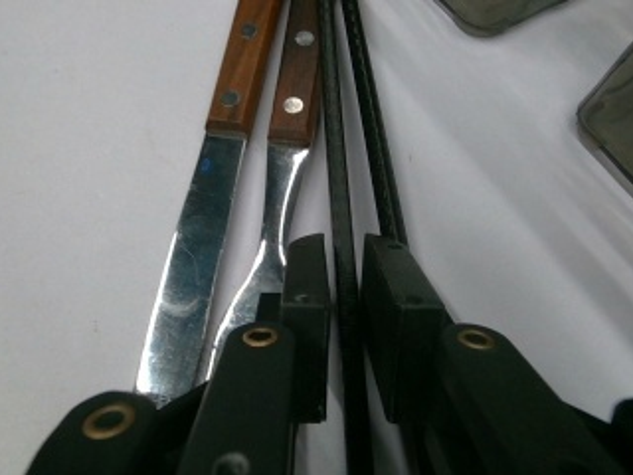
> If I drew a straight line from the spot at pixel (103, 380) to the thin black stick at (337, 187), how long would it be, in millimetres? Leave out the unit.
76
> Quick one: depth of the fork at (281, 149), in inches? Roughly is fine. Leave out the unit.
5
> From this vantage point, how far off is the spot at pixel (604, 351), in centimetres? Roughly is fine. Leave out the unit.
11
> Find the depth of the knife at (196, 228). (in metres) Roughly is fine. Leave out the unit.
0.12
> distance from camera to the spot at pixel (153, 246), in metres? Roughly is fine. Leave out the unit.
0.12
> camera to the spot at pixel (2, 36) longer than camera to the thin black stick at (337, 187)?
Yep.
